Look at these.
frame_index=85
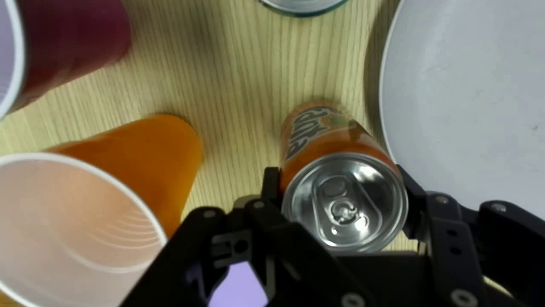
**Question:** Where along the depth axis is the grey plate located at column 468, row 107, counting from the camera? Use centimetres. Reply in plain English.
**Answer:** From the viewpoint of this photo, the grey plate located at column 468, row 107 is 22.7 cm away.

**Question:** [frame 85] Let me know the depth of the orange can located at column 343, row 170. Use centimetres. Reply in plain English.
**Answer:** The depth of the orange can located at column 343, row 170 is 13.5 cm.

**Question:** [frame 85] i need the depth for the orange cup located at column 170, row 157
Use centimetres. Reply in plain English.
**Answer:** The orange cup located at column 170, row 157 lies at roughly 17.6 cm from the camera.

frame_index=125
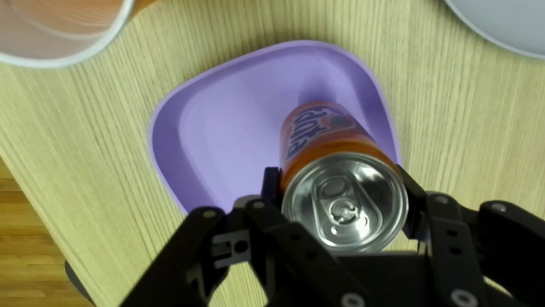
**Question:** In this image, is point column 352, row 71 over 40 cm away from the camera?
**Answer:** No.

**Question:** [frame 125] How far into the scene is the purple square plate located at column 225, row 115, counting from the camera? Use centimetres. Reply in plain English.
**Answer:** The photo places the purple square plate located at column 225, row 115 at a depth of 25.5 cm.

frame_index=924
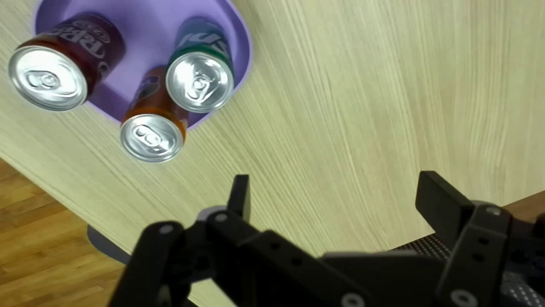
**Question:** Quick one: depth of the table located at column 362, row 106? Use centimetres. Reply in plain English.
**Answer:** The table located at column 362, row 106 is at a depth of 41.6 cm.

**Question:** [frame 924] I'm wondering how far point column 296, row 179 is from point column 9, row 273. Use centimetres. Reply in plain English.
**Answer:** Between point column 9, row 273 and point column 296, row 179, the distance is 185.1 cm.

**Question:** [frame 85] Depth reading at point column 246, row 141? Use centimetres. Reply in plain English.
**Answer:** Point column 246, row 141 is at a depth of 24.6 cm.

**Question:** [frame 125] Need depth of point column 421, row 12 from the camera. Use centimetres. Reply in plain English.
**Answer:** The distance from the camera to point column 421, row 12 comes out to 21.5 cm.

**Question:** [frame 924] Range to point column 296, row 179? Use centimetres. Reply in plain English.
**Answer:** The photo places point column 296, row 179 at a depth of 48.0 cm.

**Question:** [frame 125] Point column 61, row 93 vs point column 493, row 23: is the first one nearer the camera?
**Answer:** No.

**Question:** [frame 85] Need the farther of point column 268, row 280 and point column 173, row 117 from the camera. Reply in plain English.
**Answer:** Of point column 268, row 280 and point column 173, row 117, the one with the larger depth is point column 173, row 117.

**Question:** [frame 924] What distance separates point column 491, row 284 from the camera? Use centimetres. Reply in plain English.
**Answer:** The distance from the camera to point column 491, row 284 comes out to 7.5 cm.

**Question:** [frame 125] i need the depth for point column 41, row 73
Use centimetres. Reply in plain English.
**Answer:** The camera depth at point column 41, row 73 is 24.8 cm.

